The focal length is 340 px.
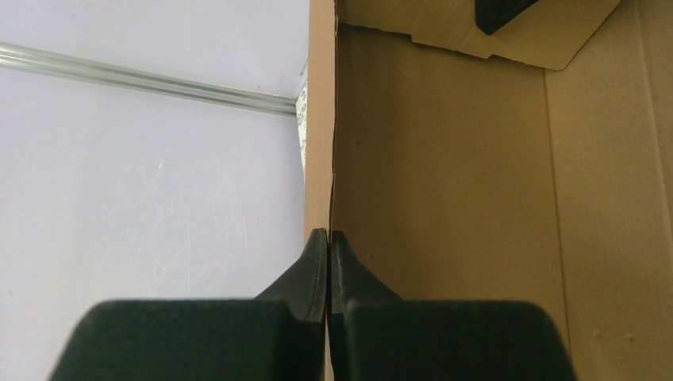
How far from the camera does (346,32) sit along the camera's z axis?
224 mm

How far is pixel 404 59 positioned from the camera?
0.756 feet

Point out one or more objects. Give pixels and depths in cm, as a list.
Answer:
- box (444, 174): 22.4 cm

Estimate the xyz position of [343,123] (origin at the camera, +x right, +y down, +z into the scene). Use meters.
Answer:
(0.003, -0.045, 0.217)

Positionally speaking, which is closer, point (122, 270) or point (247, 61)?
point (122, 270)

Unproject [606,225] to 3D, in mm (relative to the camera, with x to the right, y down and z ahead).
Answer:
(165, 19, 207)

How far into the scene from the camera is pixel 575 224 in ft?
0.73

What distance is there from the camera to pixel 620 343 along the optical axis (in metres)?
0.20

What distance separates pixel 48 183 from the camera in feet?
1.83

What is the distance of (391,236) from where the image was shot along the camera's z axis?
0.21 m

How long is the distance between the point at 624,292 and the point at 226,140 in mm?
703

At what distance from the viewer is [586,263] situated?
0.22m

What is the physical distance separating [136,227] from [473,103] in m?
0.57

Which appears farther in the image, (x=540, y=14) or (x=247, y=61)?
(x=247, y=61)

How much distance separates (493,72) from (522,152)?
0.06m

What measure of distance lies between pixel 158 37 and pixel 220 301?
761mm

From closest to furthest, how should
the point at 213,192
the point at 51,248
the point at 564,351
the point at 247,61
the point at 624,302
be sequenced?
1. the point at 564,351
2. the point at 624,302
3. the point at 51,248
4. the point at 213,192
5. the point at 247,61

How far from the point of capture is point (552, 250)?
0.756 ft
